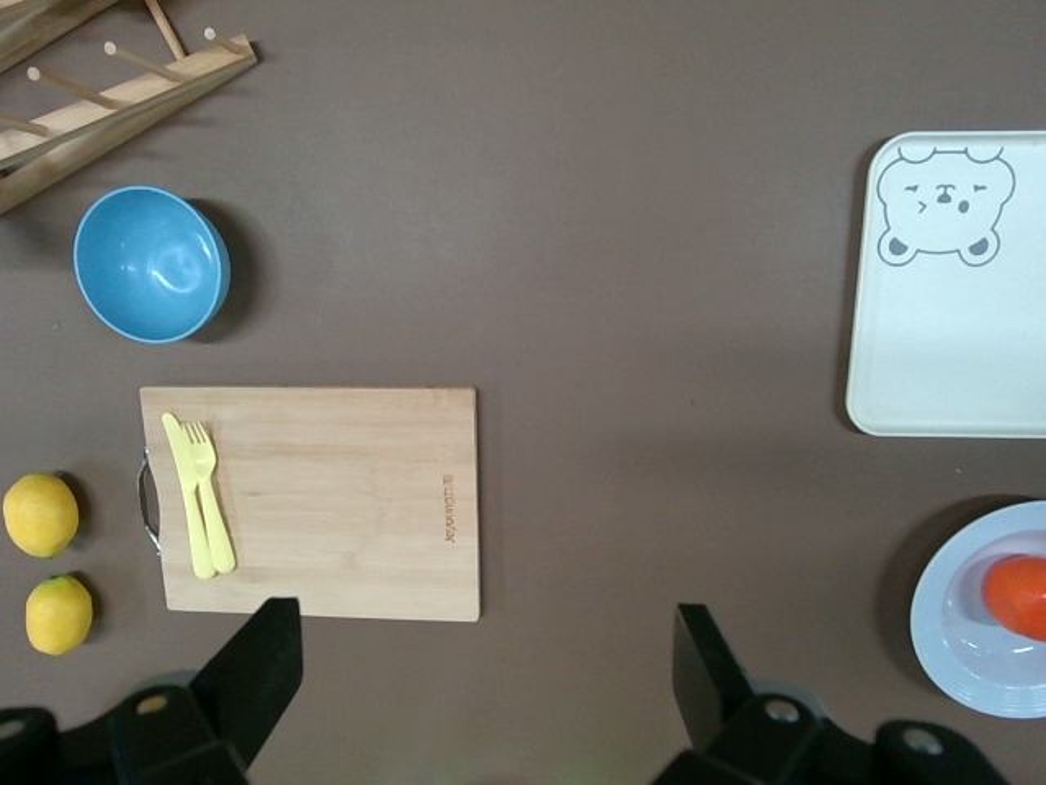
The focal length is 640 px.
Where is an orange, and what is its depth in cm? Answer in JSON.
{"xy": [1022, 596], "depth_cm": 56.2}
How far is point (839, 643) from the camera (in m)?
0.637
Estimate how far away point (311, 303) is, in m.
0.603
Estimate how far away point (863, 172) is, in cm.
55.4
